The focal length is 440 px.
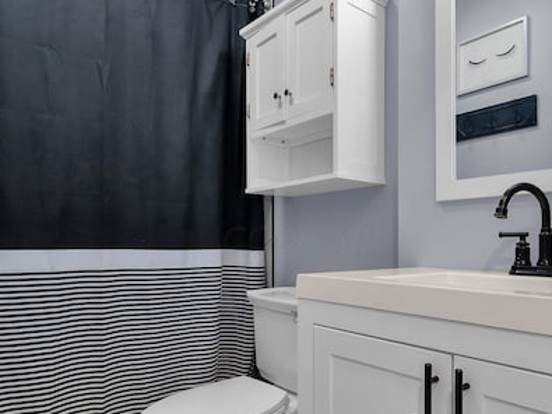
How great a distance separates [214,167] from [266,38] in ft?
1.80

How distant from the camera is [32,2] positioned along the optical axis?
5.12ft

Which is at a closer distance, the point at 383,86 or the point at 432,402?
the point at 432,402

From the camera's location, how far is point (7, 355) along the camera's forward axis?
4.67ft

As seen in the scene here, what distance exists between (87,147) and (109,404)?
36.3 inches

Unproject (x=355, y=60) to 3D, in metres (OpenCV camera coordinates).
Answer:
(0.27, -0.48, 1.49)

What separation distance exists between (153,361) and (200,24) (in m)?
1.37

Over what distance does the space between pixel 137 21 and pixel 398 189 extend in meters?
1.17

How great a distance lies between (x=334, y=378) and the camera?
94 cm

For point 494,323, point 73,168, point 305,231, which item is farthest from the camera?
point 305,231

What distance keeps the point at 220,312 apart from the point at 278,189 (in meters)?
0.60

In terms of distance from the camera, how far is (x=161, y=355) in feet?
5.60

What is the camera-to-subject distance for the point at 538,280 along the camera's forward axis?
0.94 meters

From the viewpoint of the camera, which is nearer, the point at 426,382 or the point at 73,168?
the point at 426,382

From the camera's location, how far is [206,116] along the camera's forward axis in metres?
1.91

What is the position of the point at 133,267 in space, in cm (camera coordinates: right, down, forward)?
(-53, 23, 168)

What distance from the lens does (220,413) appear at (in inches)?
50.6

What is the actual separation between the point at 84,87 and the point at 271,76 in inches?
26.1

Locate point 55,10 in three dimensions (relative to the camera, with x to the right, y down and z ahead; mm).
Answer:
(-730, -650, 1597)

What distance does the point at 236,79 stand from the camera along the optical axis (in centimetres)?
200

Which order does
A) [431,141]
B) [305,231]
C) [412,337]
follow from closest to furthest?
1. [412,337]
2. [431,141]
3. [305,231]

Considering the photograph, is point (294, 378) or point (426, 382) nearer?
point (426, 382)

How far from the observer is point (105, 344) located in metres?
1.60
